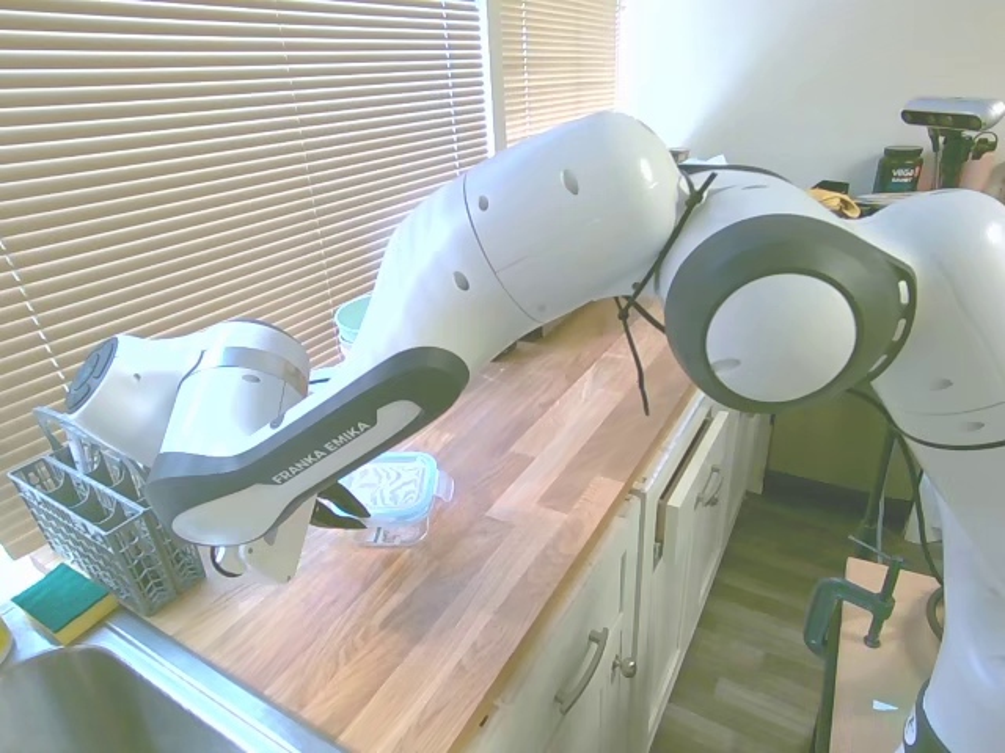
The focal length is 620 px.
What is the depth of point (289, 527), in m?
0.62
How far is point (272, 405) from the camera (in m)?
0.46
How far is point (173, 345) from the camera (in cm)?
48.2
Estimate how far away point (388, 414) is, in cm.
38.8
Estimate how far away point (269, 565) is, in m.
0.59
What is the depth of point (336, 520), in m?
0.69
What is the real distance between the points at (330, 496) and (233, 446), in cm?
28.4
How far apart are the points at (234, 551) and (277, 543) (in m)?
0.05
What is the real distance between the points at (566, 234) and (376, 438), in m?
0.18
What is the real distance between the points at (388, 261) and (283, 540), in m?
0.35
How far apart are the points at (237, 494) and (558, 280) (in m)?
0.26
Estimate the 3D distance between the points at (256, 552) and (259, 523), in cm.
16.7
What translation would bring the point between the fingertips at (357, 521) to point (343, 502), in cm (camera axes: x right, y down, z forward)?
-0.8, -2.9, -3.3
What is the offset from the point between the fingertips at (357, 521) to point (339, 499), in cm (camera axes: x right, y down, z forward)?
-1.1, -3.4, -3.7
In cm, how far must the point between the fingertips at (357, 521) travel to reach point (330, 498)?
6.5
